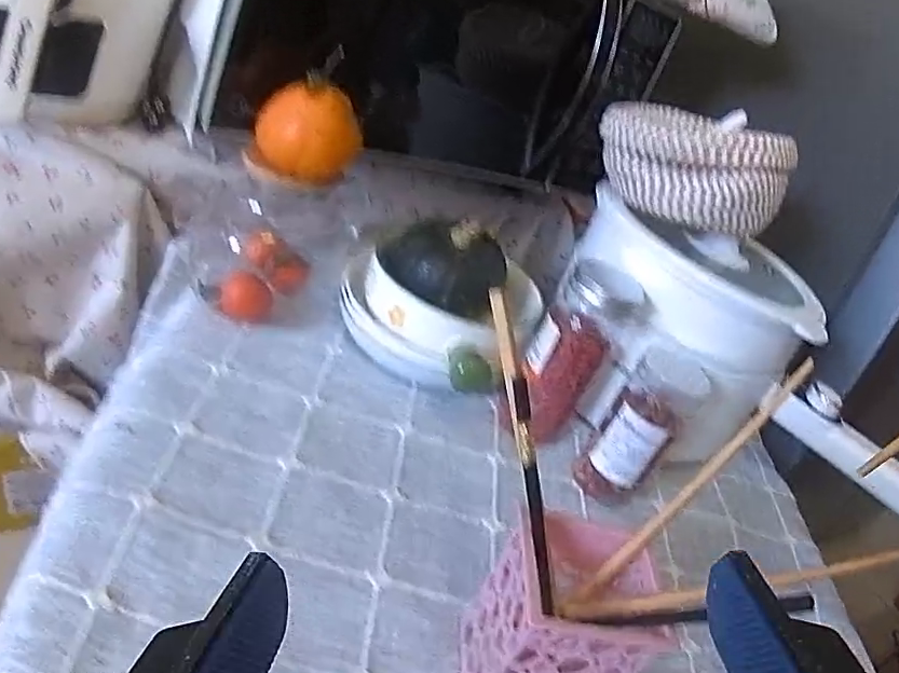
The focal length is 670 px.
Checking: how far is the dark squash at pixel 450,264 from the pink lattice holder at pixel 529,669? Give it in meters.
0.333 meters
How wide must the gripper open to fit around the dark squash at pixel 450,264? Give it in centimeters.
9.4 centimeters
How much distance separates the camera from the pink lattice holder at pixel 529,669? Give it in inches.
11.7 inches
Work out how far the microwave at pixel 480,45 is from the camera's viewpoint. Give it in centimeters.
56.8 centimeters
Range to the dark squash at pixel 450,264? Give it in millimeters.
527 millimeters
